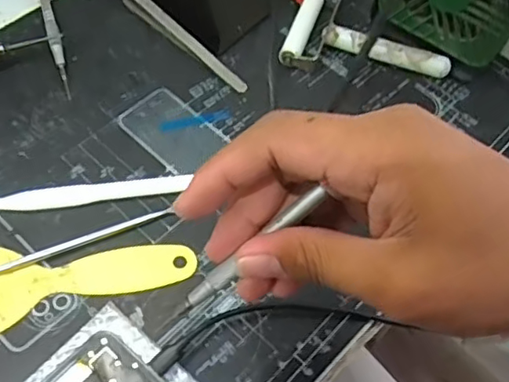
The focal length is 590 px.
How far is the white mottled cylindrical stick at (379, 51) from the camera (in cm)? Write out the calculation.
Edges: (325, 33), (450, 70)
Actual span ≈ 9.9 cm
Span in the image = sqrt((450 - 325)^2 + (70 - 33)^2) = 130 px
Distance from the camera = focal length * actual span / span in the image = 590 * 9.9 / 130 = 44.9 cm
